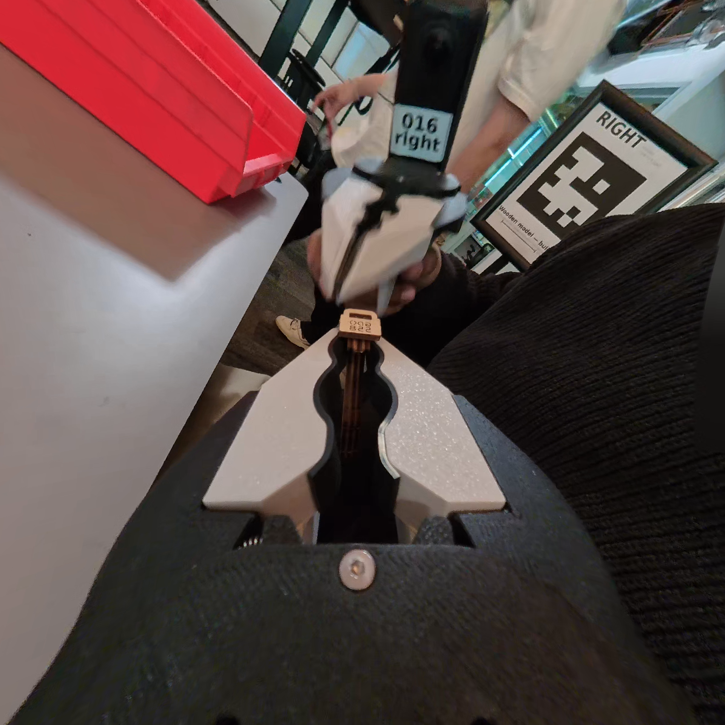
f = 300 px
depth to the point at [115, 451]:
143 millimeters
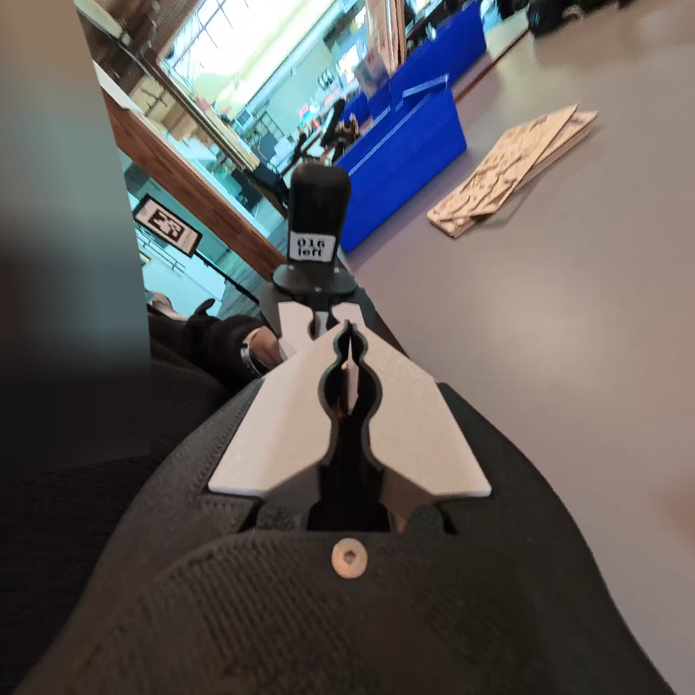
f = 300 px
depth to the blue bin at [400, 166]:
501 millimeters
